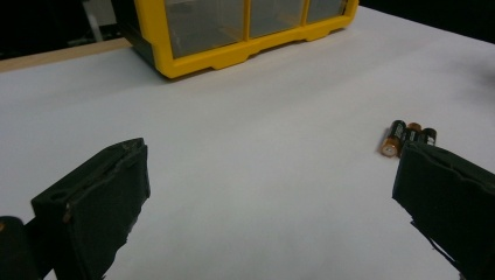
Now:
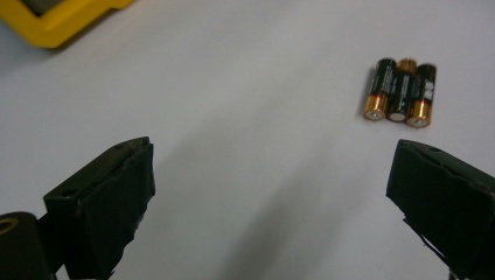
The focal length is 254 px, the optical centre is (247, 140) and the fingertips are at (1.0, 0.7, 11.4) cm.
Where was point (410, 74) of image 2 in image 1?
[416, 131]
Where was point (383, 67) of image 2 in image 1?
[396, 124]
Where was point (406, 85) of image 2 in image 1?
[413, 136]
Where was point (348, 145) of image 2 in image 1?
[367, 167]
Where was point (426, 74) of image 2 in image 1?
[429, 133]
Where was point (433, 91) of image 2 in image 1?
[434, 143]
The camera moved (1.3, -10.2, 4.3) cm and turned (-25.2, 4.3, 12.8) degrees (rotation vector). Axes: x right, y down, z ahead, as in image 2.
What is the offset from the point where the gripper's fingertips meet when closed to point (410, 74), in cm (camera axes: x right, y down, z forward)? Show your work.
Match in image 1: (416, 131)
Lens distortion: small
Without the rotation = (416, 131) rotated by (25.2, -4.3, -12.8) degrees = (393, -28)
Parallax in y = -28 - 74 = -102 px
Pixels from centre = -28 - 140 = -168 px
Depth = (focal length × move down - pixels from centre × move ahead) / parallax = (254 × (-10.2) - (-168) × 4.3) / (-102) = (-2590.8 - (-722.4)) / (-102) = -1868.4 / (-102) = 18.3 cm
Right of the camera = (x - centre x) × depth / focal length = (410 - 247) × 18.3 / 254 = 11.7 cm
Down from the camera = (y - centre y) × depth / focal length = (74 - 140) × 18.3 / 254 = -4.8 cm
From the fingertips = (right, down, depth) - fingertips = (11.7, -4.8, 18.3) - (1.0, 0.7, 11.4) = (10.7, -5.5, 6.9) cm
Between the fingers? no
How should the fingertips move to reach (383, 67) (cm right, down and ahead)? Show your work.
Match in image 1: (396, 124)
Lens distortion: small
Without the rotation = (396, 124) rotated by (25.2, -4.3, -12.8) degrees = (372, -33)
Parallax in y = -33 - 67 = -100 px
Pixels from centre = -33 - 140 = -173 px
Depth = (focal length × move down - pixels from centre × move ahead) / parallax = (254 × (-10.2) - (-173) × 4.3) / (-100) = (-2590.8 - (-743.9)) / (-100) = -1846.9 / (-100) = 18.5 cm
Right of the camera = (x - centre x) × depth / focal length = (383 - 247) × 18.5 / 254 = 9.9 cm
Down from the camera = (y - centre y) × depth / focal length = (67 - 140) × 18.5 / 254 = -5.3 cm
From the fingertips = (right, down, depth) - fingertips = (9.9, -5.3, 18.5) - (1.0, 0.7, 11.4) = (8.9, -6.0, 7.1) cm
Between the fingers? no
